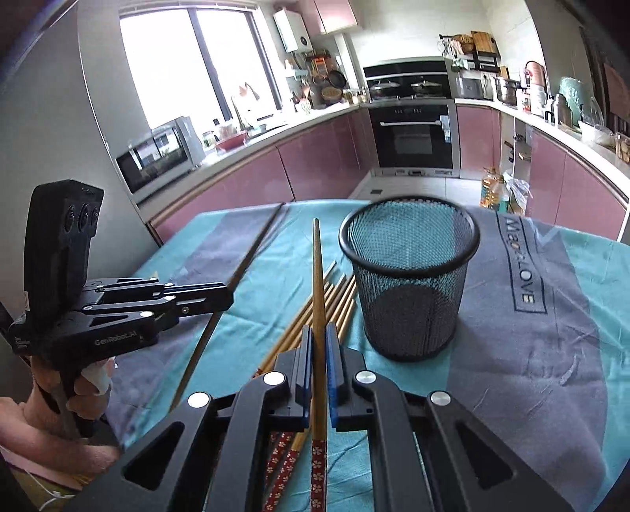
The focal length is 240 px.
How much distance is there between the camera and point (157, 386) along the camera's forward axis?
19.7cm

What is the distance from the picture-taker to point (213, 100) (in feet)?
4.290

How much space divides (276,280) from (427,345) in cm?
18.4

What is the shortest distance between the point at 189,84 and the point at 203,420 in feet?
6.160

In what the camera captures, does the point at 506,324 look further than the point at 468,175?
No

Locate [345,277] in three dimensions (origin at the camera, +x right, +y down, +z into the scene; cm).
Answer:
(2.9, 0.5, 25.1)

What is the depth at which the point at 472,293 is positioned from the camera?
0.619 feet

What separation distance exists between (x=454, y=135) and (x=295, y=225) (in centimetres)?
208.6

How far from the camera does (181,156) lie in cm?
76.6

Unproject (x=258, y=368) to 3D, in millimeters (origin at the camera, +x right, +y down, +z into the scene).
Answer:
(-50, 82, 192)

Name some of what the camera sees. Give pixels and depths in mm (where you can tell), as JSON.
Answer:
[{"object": "lighter chopstick", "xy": [317, 284], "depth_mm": 143}, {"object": "black mesh cup", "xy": [409, 275]}]

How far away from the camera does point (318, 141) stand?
136.2 centimetres

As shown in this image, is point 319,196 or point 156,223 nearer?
point 156,223

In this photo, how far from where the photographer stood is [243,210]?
17.67 inches

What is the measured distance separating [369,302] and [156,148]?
3.143 feet

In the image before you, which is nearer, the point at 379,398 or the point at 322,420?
the point at 379,398

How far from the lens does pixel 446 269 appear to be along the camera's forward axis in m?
0.103

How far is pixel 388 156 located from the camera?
6.805 feet
